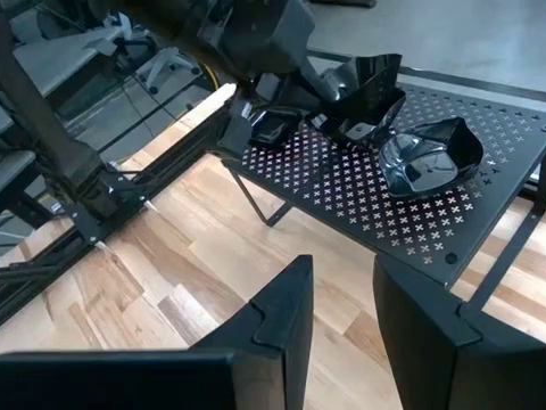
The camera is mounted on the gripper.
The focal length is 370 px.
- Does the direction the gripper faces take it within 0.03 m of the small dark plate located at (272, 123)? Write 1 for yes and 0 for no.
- 0
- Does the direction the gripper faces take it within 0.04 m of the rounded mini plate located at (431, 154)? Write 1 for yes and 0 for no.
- 0
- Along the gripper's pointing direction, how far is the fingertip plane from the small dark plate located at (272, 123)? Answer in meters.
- approximately 0.362 m
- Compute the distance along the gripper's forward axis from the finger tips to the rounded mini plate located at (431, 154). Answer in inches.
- approximately 8.9 in
